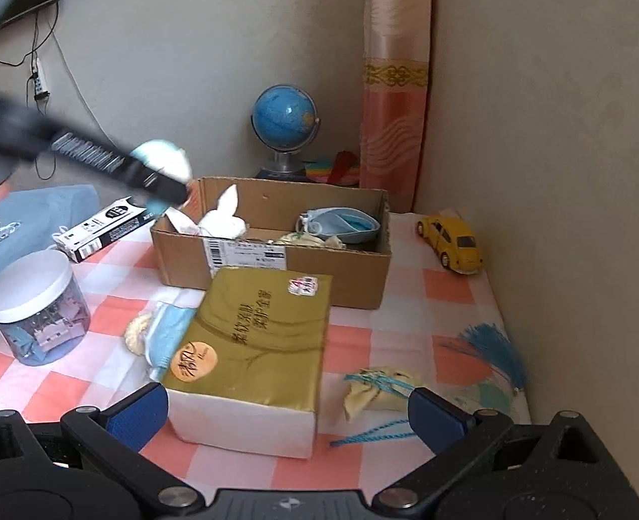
the teal tassel seen at (x=498, y=354) compared to the white-lidded jar seen at (x=36, y=304), nearer: the white-lidded jar
measured distance the gold tissue pack seen at (x=252, y=339) to the teal tassel seen at (x=498, y=354): 8.5 inches
depth gap the globe seen at (x=285, y=118) vs the black-and-white carton seen at (x=107, y=229): 23.8 inches
depth gap the white tissue seen at (x=222, y=219) vs the spot at (x=426, y=369): 3.5 inches
the blue face mask seen at (x=343, y=224) or the gold tissue pack seen at (x=252, y=339) in front: the gold tissue pack
depth to the cloth pouch seen at (x=373, y=390): 9.4 inches
the yellow toy car seen at (x=453, y=244) distance from lens: 16.0 inches
